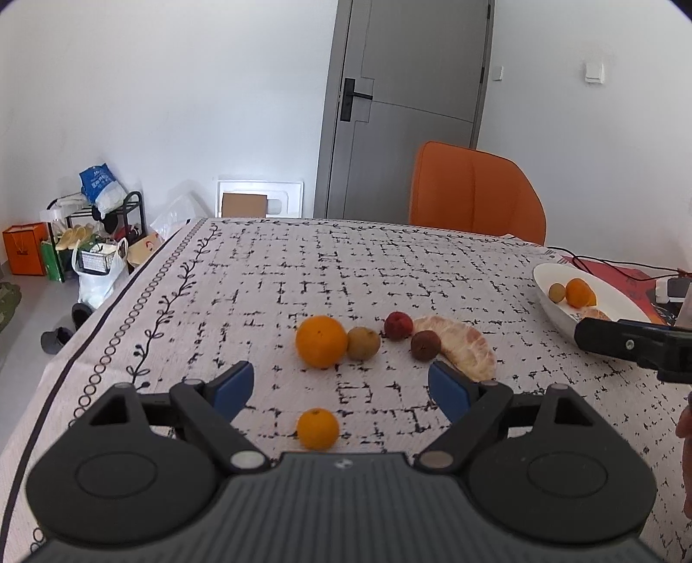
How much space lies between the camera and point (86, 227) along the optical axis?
4.441 feet

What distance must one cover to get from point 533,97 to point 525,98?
58mm

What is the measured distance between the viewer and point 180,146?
4.764 ft

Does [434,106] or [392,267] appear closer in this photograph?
[392,267]

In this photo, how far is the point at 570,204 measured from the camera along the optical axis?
1.00 m

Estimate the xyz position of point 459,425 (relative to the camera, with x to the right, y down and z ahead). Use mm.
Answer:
(29, 34, 72)

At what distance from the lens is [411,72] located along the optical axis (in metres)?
1.41

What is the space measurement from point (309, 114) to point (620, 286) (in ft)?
5.04

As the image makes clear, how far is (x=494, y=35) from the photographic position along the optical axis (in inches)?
49.97

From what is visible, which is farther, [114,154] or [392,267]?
[114,154]

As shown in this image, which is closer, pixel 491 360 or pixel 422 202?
pixel 491 360

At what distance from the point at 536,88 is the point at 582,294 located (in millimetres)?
1311

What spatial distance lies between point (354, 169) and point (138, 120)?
126.0 centimetres

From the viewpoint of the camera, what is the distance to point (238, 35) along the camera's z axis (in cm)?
119.8

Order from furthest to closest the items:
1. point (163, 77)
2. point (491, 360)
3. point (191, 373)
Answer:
point (163, 77) > point (491, 360) > point (191, 373)

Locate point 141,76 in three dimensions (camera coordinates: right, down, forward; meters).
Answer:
(-1.099, -1.155, 1.196)

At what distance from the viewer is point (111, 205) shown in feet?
4.39

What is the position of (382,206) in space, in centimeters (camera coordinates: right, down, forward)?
(21.7, -47.1, 177.3)

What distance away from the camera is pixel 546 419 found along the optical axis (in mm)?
68

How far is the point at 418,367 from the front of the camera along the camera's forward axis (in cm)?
25.2

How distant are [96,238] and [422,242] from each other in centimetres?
161.9

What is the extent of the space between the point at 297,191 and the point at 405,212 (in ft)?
2.03

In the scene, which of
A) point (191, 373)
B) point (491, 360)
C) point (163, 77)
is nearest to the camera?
point (191, 373)
